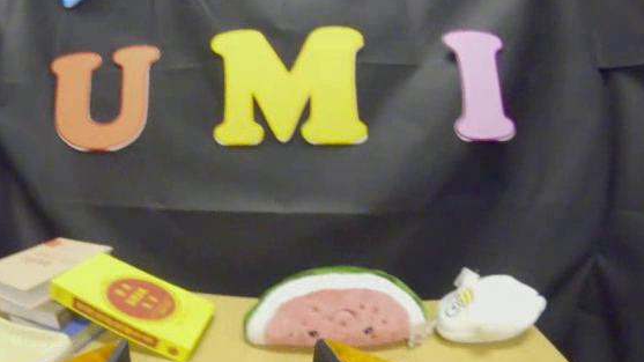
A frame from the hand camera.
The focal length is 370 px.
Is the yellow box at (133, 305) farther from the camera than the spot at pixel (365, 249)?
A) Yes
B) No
B)
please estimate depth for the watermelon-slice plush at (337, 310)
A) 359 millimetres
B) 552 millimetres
B)
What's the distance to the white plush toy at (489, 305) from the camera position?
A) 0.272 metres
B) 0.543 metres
B)
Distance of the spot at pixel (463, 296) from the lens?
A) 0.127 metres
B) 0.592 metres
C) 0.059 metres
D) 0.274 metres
B)
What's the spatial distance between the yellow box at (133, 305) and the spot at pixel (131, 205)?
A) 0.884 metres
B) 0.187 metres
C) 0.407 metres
C)
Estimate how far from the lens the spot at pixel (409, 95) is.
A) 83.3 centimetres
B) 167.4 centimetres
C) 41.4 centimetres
A)
